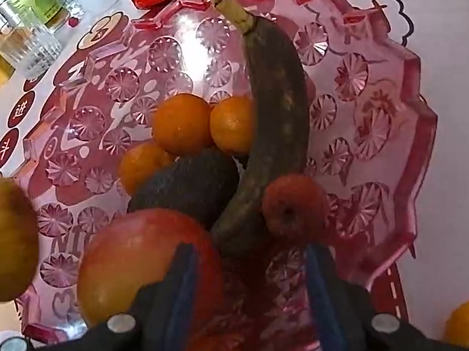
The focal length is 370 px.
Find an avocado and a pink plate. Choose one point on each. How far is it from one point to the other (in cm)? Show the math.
Avocado: at (190, 189), depth ≈ 19.6 cm
Pink plate: at (395, 117), depth ≈ 16.3 cm
Gap in the image plane ≈ 10.7 cm
Depth gap = 19.6 − 16.3 = 3.3 cm
Distance = √(gap in the image plane² + depth gap²) = √(10.7² + 3.3²) = 11.2 cm
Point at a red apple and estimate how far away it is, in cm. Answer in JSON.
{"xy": [136, 261], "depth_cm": 13.2}
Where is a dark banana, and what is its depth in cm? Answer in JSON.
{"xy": [275, 117], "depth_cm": 20.9}
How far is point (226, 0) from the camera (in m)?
0.18
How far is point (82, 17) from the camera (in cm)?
52.4
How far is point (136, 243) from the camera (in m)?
0.14
